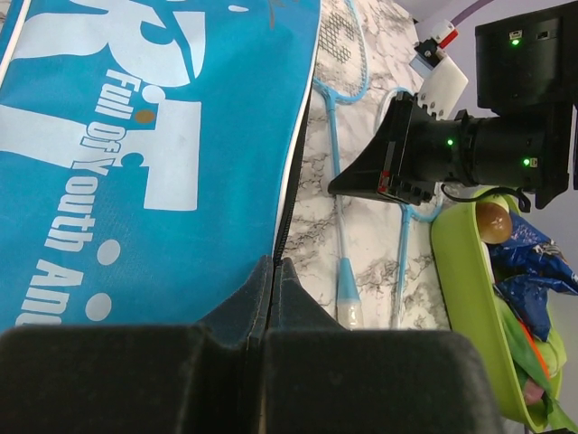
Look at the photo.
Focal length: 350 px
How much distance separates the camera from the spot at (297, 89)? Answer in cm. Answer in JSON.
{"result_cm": 21.0}
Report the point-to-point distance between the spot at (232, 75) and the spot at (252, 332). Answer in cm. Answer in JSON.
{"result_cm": 18.7}
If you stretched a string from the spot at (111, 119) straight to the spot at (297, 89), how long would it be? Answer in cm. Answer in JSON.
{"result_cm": 11.0}
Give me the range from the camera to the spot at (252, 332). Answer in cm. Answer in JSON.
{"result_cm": 7.5}
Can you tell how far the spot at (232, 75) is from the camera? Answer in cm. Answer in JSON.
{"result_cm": 22.1}
